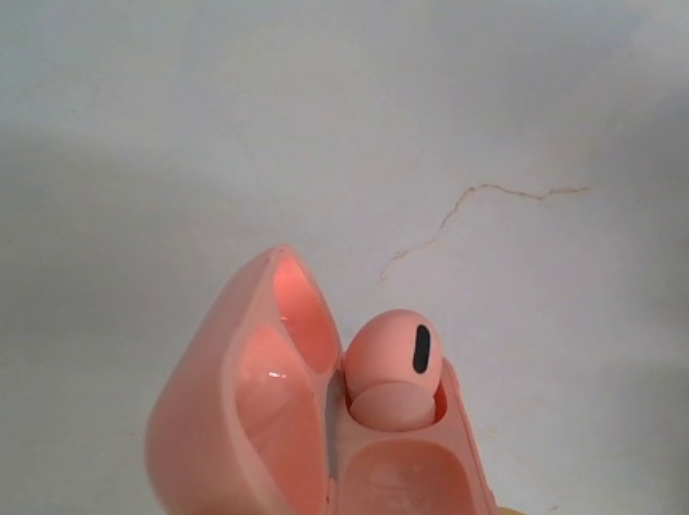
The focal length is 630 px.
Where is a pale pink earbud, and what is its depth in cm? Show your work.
Location: (393, 356)
Opposite edges: (344, 370), (439, 370)
Size in pixels = 439 - 344 = 95 px
Actual size: about 1.4 cm
Distance = focal length * actual size / size in pixels = 630 * 1.4 / 95 = 9.3 cm
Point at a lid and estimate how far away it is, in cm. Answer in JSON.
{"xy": [234, 439], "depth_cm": 5.5}
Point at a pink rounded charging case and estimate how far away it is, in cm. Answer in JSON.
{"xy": [263, 464], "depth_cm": 5.7}
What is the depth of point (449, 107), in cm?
26.9
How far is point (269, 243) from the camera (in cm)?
20.9
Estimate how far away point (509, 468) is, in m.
0.224
